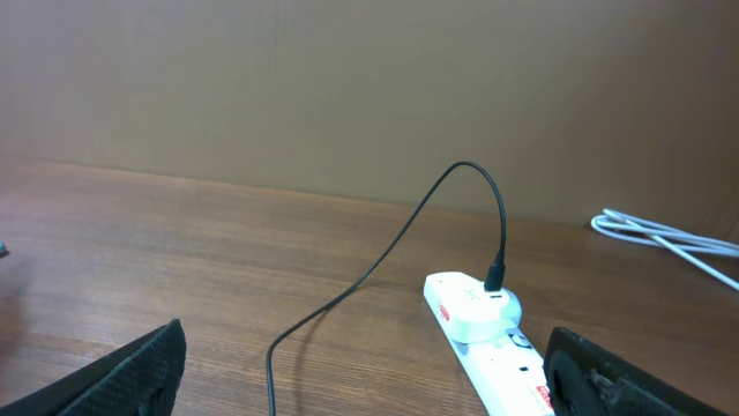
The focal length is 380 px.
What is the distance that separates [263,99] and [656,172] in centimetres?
61.2

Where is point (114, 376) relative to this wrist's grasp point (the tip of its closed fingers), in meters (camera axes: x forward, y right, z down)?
(-0.026, -0.046, -0.004)

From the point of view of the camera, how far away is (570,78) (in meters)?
0.52

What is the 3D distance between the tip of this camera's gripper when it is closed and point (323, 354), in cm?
25.4

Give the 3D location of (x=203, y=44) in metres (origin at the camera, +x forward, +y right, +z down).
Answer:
(0.569, -0.248, -0.249)

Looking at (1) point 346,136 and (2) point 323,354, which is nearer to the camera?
(2) point 323,354

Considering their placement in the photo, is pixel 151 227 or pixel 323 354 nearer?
pixel 323 354

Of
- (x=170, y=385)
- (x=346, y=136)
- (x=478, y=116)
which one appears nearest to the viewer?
(x=170, y=385)

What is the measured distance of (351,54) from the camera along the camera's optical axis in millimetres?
547

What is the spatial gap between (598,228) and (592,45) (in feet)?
0.89

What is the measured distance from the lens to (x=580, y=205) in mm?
596

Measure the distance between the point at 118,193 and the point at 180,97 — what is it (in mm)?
182

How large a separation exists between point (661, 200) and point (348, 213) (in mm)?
485

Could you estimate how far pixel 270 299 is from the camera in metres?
0.39

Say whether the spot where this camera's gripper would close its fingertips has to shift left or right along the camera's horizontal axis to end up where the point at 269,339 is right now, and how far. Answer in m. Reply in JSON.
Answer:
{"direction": "left", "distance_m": 0.087}

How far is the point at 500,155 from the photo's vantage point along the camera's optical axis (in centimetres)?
58.0

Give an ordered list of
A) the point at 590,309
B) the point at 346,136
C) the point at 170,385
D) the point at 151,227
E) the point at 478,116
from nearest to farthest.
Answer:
1. the point at 170,385
2. the point at 590,309
3. the point at 151,227
4. the point at 478,116
5. the point at 346,136

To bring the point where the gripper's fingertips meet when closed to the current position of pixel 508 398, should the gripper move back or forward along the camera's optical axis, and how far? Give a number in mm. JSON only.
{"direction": "forward", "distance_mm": 180}

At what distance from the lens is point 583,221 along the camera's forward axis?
0.61 metres

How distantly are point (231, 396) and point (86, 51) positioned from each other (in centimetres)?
61.5

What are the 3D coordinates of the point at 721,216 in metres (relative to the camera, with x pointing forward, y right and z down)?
(0.571, 0.547, 0.015)

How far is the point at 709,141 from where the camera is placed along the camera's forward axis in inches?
20.82

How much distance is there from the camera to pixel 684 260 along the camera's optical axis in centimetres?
52.4

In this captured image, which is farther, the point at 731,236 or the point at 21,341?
the point at 731,236

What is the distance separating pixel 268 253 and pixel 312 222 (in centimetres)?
9.9

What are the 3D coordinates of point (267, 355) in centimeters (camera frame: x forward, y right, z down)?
(32.2, -8.5, 12.8)

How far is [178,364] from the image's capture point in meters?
0.09
